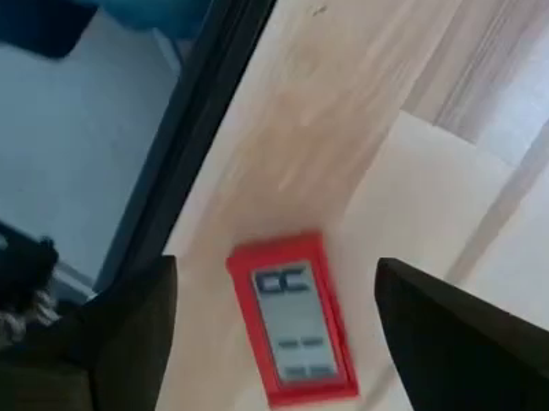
Looking through the camera, the surface at (177, 393) is about 19.2 centimetres away.
From the look of it, the surface at (423, 303) is 8.6 centimetres from the camera.
The range from the camera to the red tag at (293, 317) is 16.7 centimetres.
The Euclidean distance from the red tag at (293, 317) to the surface at (368, 167) measures 6.1 centimetres.
The estimated depth of the surface at (240, 388) from the camera is 18.9 centimetres.
The camera sees the surface at (368, 167) at a depth of 16.2 centimetres.
The distance from the camera to the surface at (324, 344) is 16.8 centimetres.
Measured in 3D, the distance from the surface at (239, 287) to the surface at (324, 344) is 3.8 centimetres.
